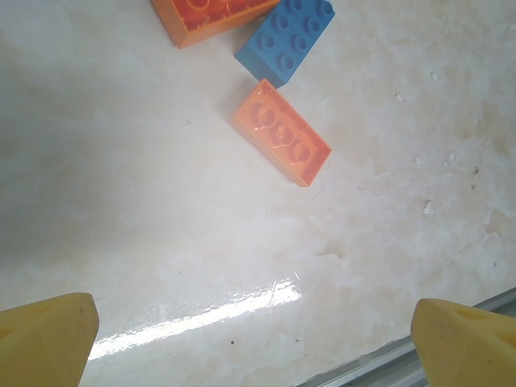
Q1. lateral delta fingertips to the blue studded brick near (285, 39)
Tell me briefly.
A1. From here, 0.7 inches to the right.

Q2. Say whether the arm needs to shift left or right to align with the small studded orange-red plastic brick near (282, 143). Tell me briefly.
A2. Right.

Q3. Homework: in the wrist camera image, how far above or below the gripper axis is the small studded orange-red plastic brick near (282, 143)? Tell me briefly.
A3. Jog 0.6 inches up.

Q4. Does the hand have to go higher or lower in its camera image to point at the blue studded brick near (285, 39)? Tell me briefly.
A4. Move up in the image.

